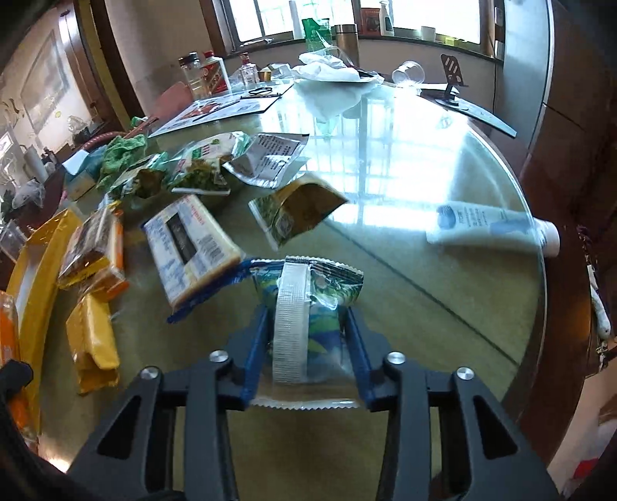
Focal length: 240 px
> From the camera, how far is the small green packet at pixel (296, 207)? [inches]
6.2 in
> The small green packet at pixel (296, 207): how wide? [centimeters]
3.5 cm
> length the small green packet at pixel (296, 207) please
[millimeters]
58 mm
